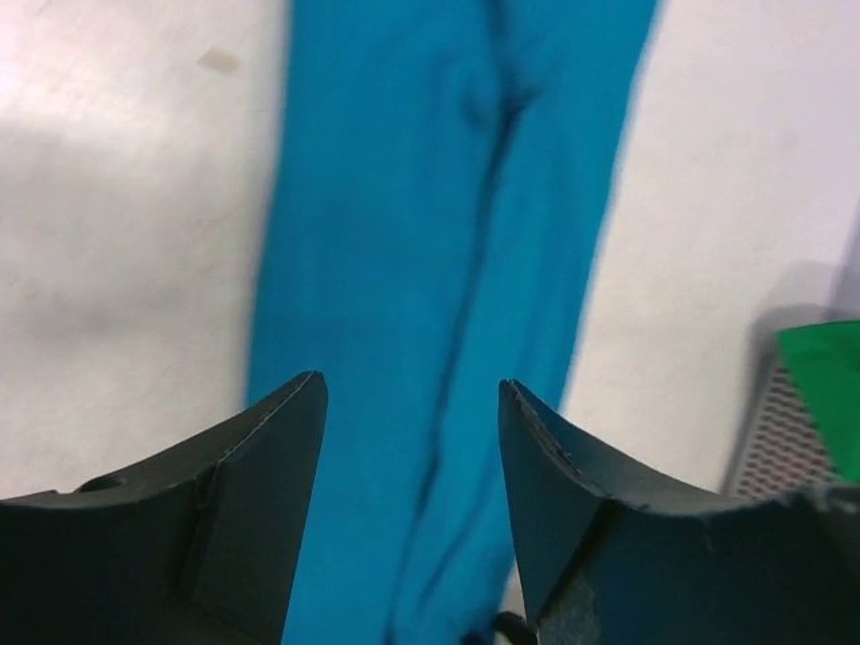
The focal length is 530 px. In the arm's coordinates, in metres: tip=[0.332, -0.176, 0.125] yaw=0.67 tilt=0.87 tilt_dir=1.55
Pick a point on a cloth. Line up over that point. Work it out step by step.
Cloth: at (452, 133)
Going straight down, the gripper lands at: (275, 317)
Offset right in the image ≈ 0.092 m
Offset up in the image ≈ 0.081 m
Image right, in the arm's axes = (cos(yaw), sin(yaw)) = (cos(0.67), sin(0.67)) = (0.784, 0.621)
Image up, in the arm's axes = (-sin(yaw), cos(yaw)) = (-0.621, 0.784)
Move = offset right * image right + offset up * image up = 0.092 * (0.784, 0.621) + 0.081 * (-0.621, 0.784) = (0.022, 0.121) m
Target = tip + move = (0.332, -0.176) + (0.022, 0.121) = (0.354, -0.055) m
Distance to move = sqrt(0.022^2 + 0.121^2) = 0.123 m
Lined up before the move (within 0.02 m)? 0.123 >= 0.02, so no
